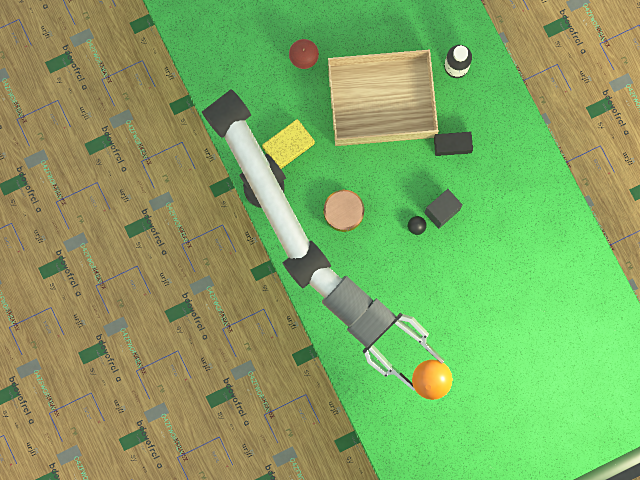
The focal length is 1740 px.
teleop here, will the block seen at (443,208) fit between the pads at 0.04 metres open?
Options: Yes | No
No
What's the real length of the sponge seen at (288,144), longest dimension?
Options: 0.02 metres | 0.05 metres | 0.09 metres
0.09 metres
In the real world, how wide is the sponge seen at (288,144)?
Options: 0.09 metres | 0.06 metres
0.06 metres
